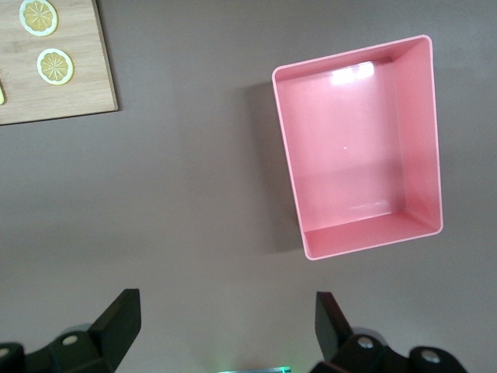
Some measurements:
Question: Taking the cutting board @ <32, 99> as the fixed target, in which direction, right or left, must the salmon-pink plastic bin @ <358, 114> travel within the frame?
Answer: left

Question: Would the robot find the salmon-pink plastic bin @ <358, 114> too wide for its fingers, which open to 0.3 m?
Answer: no

